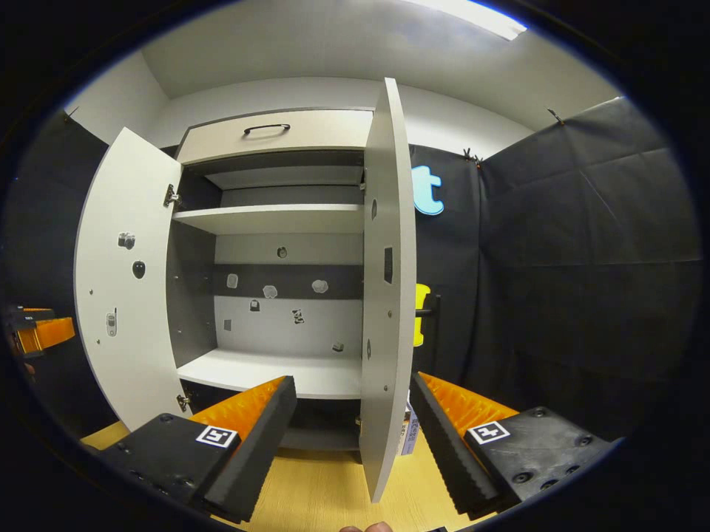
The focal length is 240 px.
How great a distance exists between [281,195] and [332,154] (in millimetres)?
283

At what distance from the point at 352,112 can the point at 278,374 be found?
0.740 meters

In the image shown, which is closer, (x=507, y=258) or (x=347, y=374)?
(x=347, y=374)

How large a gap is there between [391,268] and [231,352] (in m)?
0.618

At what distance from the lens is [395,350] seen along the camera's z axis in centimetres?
21.1

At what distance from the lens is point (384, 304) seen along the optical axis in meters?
0.264

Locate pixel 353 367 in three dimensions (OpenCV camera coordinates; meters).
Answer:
(-0.004, 0.308, 0.583)

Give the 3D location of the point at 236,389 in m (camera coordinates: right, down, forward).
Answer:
(-0.244, 0.288, 0.384)

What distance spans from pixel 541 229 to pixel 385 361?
0.830 meters

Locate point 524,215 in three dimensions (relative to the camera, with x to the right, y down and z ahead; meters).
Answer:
(0.678, -0.234, 0.758)

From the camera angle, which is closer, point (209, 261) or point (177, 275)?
point (177, 275)

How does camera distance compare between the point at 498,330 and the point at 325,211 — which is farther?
the point at 498,330

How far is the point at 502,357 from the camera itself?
30.75 inches

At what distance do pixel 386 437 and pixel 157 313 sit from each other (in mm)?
469

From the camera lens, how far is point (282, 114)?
456 mm

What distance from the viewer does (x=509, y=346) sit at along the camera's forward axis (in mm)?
759

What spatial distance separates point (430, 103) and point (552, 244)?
4.372ft

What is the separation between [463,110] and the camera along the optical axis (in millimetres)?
1266

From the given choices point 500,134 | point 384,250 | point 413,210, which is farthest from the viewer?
point 500,134

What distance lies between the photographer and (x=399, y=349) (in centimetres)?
19.9

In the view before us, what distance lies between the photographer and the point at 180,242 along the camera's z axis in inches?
18.00

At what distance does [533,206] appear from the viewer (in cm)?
70.7

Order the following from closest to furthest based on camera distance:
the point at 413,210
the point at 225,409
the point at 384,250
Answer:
the point at 225,409
the point at 413,210
the point at 384,250
